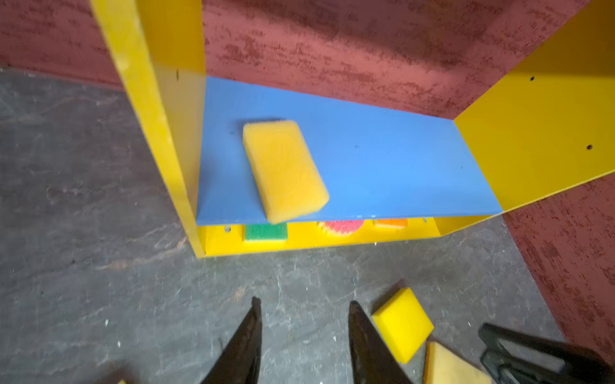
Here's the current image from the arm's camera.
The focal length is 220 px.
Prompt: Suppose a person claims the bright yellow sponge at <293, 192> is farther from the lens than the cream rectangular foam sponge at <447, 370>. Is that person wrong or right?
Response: wrong

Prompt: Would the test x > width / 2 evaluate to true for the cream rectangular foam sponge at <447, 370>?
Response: yes

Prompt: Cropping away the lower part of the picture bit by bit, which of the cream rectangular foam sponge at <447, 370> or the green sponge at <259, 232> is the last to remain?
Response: the green sponge

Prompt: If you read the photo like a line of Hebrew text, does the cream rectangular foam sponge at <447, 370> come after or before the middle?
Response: before

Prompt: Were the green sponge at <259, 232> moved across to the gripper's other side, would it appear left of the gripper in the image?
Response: no

